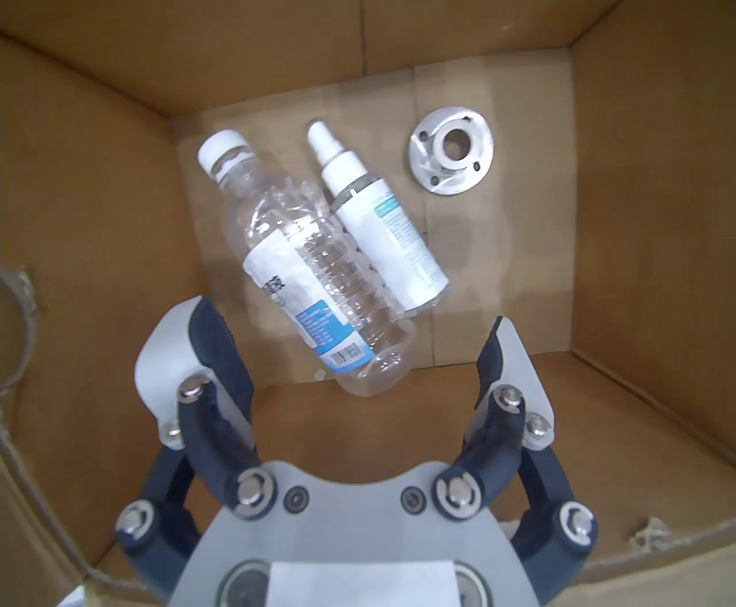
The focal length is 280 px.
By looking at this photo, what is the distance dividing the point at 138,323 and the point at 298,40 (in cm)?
18.6

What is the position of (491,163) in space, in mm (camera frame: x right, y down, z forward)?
(97, -105, 196)

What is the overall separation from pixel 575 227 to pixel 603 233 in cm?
2.4

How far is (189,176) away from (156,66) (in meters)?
0.074

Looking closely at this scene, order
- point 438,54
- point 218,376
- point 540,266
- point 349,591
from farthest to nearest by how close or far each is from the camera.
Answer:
point 540,266, point 438,54, point 218,376, point 349,591

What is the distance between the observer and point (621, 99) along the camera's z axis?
0.494 ft

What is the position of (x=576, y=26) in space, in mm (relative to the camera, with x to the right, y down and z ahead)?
(139, -179, 153)

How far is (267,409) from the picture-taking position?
0.713 ft

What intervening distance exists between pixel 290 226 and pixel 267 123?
0.327ft

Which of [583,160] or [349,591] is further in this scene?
[583,160]

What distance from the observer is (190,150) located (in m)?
0.200

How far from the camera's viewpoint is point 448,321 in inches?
8.89

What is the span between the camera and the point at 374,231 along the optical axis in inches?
6.90

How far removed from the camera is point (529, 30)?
0.507 ft

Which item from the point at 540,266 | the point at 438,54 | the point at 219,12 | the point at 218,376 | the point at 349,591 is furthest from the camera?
the point at 540,266

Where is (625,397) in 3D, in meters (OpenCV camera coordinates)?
(0.175, 0.059, 0.169)

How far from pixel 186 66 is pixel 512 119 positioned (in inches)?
8.39

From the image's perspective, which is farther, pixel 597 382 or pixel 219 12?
pixel 597 382

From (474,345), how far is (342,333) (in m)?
0.126

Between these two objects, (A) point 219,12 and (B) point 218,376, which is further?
(A) point 219,12

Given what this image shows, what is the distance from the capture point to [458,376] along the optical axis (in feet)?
0.727

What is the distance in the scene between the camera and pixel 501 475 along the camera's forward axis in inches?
2.52

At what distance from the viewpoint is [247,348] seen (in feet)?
0.774
